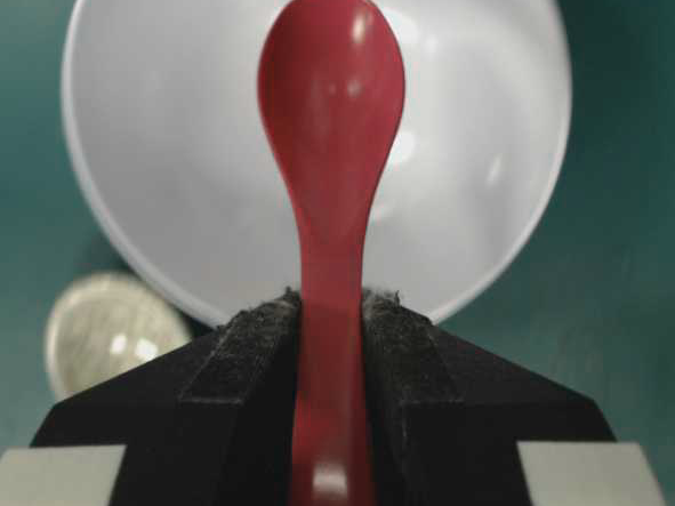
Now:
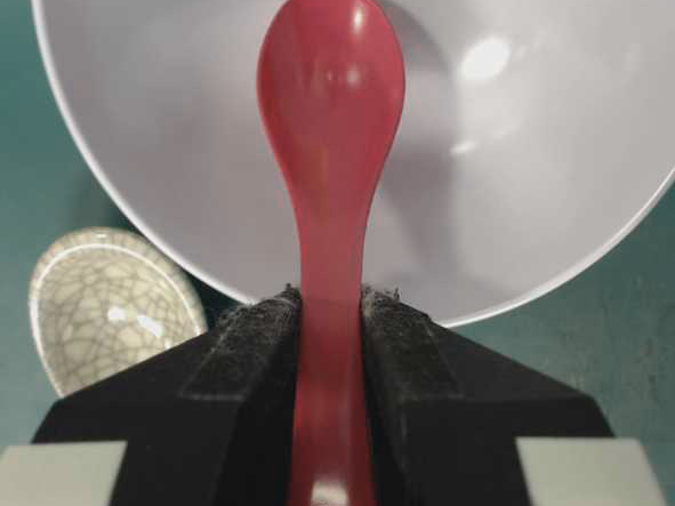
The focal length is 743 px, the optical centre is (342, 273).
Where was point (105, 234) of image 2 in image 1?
[110, 281]
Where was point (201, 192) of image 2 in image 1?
[187, 246]
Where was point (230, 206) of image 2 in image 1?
[209, 256]
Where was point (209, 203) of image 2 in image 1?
[193, 255]
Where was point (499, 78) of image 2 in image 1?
[421, 154]
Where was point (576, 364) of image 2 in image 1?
hidden
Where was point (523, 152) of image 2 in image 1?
[438, 212]
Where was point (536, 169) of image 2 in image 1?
[446, 225]
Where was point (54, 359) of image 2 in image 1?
[66, 386]
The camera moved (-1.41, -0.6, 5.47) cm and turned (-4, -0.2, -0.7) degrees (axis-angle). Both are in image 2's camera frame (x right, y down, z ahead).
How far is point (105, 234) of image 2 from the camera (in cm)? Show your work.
In image 1: (110, 281)
Lens distortion: small
With the camera's turn undone = (110, 281) rotated by (4, 0.2, 0.7) degrees = (113, 226)
Disparity in x = 113 - 105 = 8 px, too small to triangulate
Depth ~ 23.4 cm
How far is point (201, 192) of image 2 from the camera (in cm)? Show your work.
In image 1: (187, 246)
Lens distortion: small
With the camera's turn undone = (187, 246) rotated by (4, 0.2, 0.7) degrees = (190, 192)
Disparity in x = 190 - 201 = -11 px
Pixels from centre = 190 - 342 = -152 px
Depth = (focal length * move right - pixels from centre * move ahead) / disparity = (743 * (-1.41) - (-152) * 5.47) / (-11) = (-1047.63 - (-831.44)) / (-11) = -216.19 / (-11) = 19.7 cm
